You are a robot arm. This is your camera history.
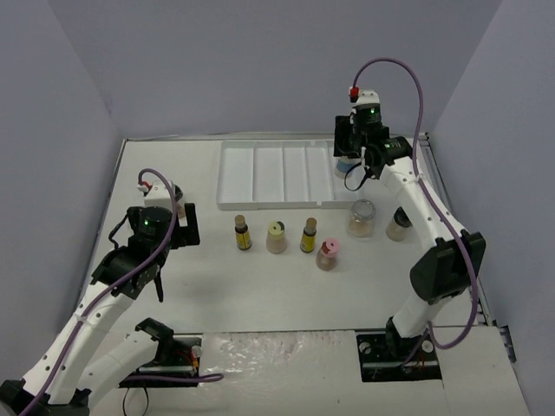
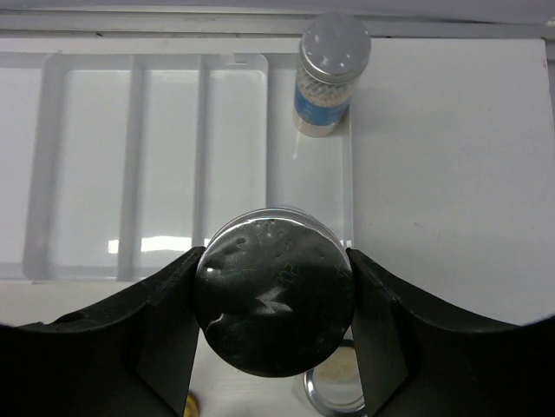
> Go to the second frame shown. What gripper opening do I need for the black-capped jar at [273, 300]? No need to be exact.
55 millimeters.
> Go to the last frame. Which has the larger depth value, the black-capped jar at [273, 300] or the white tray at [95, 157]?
The white tray.
